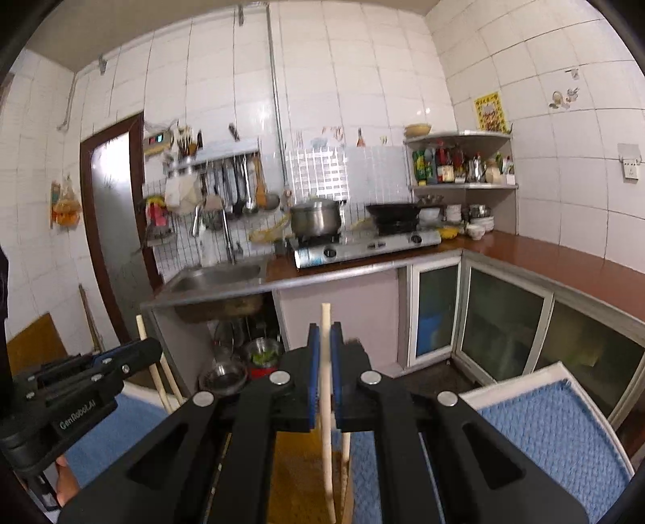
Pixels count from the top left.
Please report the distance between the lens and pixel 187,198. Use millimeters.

Roughly 1195 mm.

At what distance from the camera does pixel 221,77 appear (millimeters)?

That's 1166 mm.

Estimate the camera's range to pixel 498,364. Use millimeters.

The depth is 910 mm.

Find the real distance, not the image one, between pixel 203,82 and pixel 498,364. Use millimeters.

It's about 2344 mm.

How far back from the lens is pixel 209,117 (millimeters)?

Its depth is about 1226 mm.

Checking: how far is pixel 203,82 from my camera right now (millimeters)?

The camera is 1149 mm from pixel 203,82.

